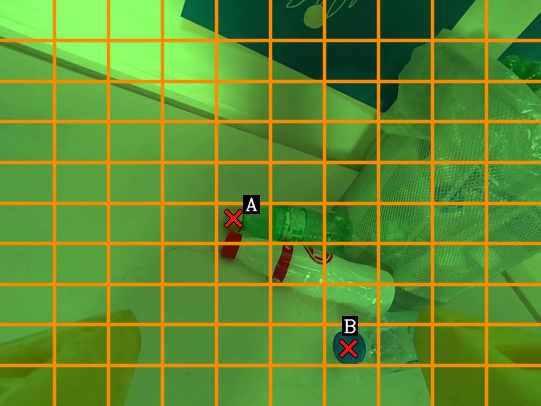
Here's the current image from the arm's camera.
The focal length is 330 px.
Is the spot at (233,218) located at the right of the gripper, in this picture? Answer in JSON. {"result": false}
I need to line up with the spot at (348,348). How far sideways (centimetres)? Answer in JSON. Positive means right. {"right_cm": 7.4}
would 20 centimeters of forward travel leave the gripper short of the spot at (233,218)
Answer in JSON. {"result": true}
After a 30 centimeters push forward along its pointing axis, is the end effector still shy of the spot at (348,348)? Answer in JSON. {"result": false}
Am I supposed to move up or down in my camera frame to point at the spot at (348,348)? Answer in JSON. {"result": "down"}
